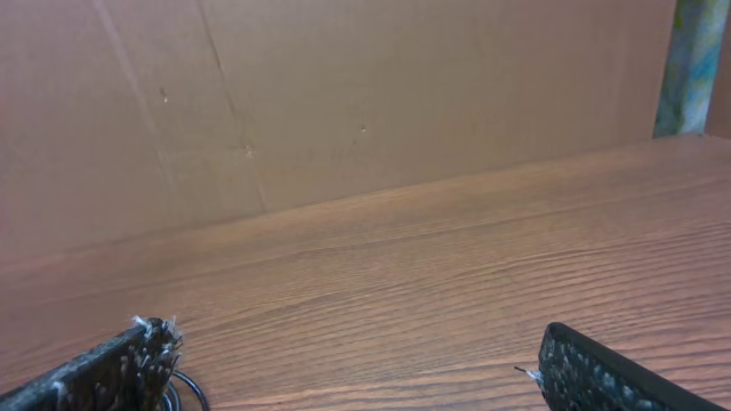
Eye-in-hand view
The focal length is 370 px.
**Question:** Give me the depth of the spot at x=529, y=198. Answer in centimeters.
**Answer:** Around 51.5 centimeters.

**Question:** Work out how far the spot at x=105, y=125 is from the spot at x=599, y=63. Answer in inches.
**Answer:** Around 30.5 inches.

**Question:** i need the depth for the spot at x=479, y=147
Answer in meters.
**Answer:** Around 0.612 meters.

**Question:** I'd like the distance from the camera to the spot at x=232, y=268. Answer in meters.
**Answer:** Around 0.500 meters.

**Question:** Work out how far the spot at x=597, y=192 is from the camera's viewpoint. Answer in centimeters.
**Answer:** Around 49.1 centimeters.

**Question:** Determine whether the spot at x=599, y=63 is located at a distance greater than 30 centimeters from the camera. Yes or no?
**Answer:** Yes.

